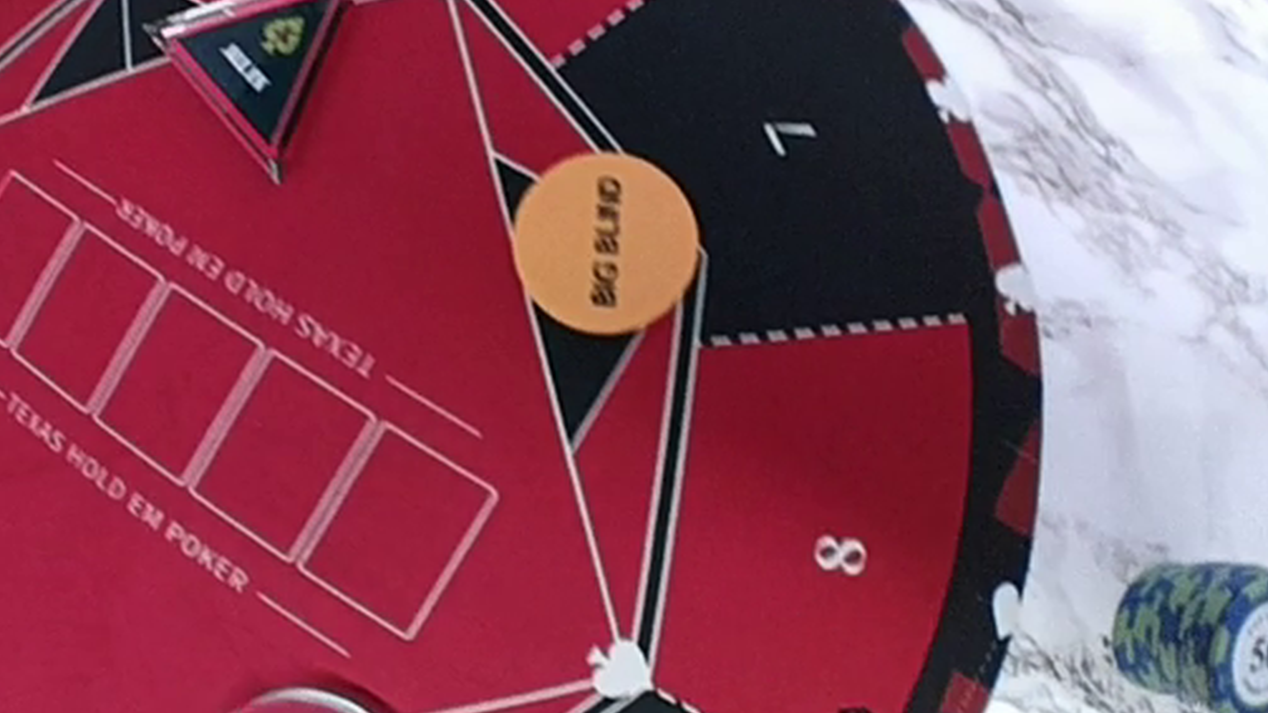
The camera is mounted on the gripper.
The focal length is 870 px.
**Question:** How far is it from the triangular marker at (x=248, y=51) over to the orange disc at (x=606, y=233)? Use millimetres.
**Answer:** Approximately 118 millimetres

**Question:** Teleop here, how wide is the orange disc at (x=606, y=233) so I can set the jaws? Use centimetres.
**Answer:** Approximately 4.8 centimetres

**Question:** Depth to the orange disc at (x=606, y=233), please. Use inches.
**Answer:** Approximately 9.0 inches

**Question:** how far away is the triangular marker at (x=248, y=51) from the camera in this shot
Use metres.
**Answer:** Approximately 0.239 metres

